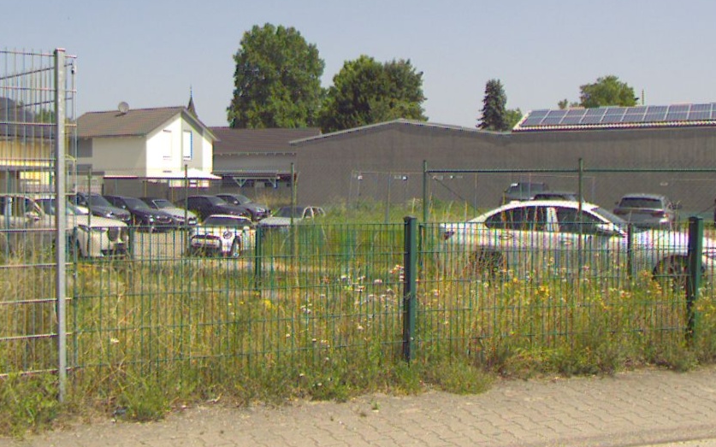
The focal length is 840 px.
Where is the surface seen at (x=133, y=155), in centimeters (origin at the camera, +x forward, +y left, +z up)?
(6019, 1653, 476)

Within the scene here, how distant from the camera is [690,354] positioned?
23.0 feet

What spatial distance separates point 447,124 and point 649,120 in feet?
33.6

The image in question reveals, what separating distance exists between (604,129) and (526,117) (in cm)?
409

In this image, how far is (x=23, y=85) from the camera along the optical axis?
15.5 ft

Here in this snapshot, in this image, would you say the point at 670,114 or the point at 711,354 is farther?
the point at 670,114

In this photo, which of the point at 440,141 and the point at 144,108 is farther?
the point at 144,108

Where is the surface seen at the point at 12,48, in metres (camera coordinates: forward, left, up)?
(4.57, 1.98, 0.96)

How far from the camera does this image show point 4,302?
493cm

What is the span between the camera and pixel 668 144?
4443cm

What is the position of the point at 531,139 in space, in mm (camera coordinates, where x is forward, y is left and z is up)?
(46896, -9085, 4360)

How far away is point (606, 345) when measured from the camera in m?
6.63

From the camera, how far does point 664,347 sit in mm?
6817

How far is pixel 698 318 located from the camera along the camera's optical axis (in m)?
6.99

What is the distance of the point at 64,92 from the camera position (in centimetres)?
476

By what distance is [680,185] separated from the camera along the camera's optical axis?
44321 millimetres

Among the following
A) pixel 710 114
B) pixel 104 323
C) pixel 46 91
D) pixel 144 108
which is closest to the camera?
pixel 46 91

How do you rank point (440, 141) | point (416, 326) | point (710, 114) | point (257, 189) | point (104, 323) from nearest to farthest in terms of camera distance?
point (416, 326), point (104, 323), point (710, 114), point (440, 141), point (257, 189)

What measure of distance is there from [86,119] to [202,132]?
363 inches

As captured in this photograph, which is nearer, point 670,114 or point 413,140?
point 670,114

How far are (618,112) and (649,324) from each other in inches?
1601

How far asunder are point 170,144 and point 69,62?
59455 mm

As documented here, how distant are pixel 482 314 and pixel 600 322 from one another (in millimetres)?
860
